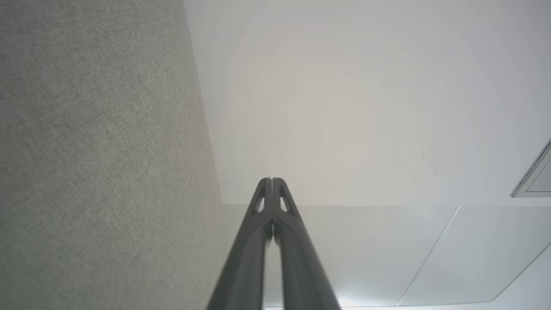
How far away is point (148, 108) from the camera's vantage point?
0.205m

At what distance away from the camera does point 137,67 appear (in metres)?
0.190

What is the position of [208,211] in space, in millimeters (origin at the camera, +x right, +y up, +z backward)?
(-120, -117, -381)

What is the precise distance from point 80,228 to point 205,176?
0.771ft

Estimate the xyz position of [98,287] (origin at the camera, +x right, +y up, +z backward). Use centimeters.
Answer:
(-13.1, -10.5, -14.7)

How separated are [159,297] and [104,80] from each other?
0.737ft

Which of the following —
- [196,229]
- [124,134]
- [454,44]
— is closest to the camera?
[124,134]

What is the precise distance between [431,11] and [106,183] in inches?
23.70

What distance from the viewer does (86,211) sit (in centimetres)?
13.8

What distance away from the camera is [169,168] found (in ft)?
0.795

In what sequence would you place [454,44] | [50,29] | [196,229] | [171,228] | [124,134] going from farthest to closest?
[454,44]
[196,229]
[171,228]
[124,134]
[50,29]

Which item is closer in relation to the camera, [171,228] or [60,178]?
[60,178]

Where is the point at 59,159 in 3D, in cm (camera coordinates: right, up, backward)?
(-13.0, -0.7, -12.0)

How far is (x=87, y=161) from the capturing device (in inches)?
5.44

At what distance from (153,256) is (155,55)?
0.211m

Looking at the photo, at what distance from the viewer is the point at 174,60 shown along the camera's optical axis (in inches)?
10.39

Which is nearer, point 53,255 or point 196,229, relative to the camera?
point 53,255

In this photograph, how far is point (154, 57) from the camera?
218mm

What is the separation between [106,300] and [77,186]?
9.6cm

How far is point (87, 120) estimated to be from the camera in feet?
0.454

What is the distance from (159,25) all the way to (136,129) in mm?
128

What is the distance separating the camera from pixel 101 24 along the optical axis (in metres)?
0.150

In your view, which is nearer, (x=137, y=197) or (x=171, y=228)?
(x=137, y=197)
